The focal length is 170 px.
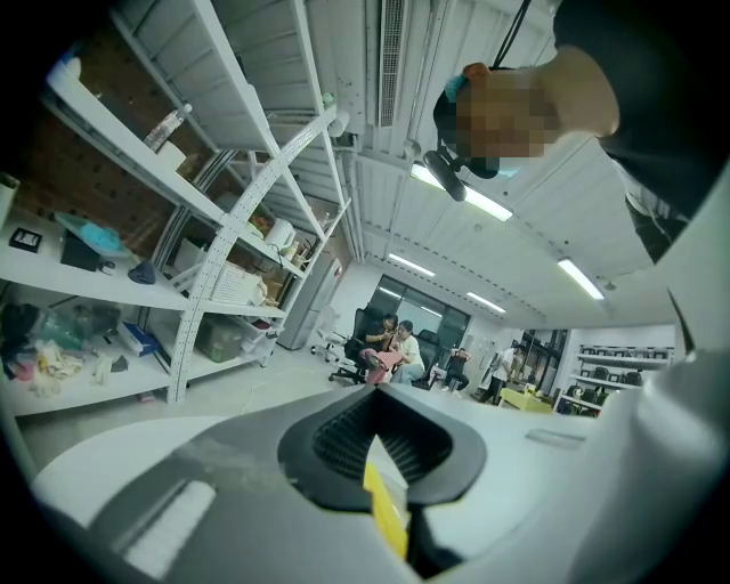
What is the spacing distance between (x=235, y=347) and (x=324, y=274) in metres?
1.505

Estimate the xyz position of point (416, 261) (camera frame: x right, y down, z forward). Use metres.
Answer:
(1.143, -0.829, 4.019)

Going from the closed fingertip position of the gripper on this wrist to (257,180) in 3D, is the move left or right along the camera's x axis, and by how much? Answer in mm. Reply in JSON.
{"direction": "left", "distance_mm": 525}

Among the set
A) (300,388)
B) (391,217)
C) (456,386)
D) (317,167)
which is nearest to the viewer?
(317,167)

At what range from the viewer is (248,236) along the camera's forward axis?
0.745 meters

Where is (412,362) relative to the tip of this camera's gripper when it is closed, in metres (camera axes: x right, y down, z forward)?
(0.514, 0.751, 1.878)

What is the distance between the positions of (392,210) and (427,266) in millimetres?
1690

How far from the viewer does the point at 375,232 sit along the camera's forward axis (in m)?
3.638

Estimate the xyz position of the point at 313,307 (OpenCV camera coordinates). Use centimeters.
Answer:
(-77.0, 15.5, 228.6)

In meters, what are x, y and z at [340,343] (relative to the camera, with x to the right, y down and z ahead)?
(-0.435, 0.721, 2.521)

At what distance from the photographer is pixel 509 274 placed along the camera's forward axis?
9.260 feet

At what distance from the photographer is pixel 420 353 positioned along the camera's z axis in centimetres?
229.9

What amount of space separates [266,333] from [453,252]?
3392 mm

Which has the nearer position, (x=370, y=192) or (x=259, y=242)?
(x=259, y=242)

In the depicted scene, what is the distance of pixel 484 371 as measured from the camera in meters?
4.407

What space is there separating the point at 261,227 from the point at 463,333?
5.267m

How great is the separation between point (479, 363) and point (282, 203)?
5856 mm

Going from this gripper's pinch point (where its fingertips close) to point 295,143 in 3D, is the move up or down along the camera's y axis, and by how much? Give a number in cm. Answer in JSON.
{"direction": "up", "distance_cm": 86.3}

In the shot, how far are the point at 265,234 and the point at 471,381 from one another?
229.79 inches

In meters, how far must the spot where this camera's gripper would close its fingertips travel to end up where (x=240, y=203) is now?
0.892

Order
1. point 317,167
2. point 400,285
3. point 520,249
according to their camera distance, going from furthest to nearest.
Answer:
point 400,285, point 520,249, point 317,167

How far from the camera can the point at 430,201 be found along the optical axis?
2.268 m

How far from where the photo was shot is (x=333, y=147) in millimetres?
1587

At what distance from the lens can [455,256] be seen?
3.263 metres

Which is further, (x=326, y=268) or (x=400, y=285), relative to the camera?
(x=400, y=285)

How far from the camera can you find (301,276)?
1.497m
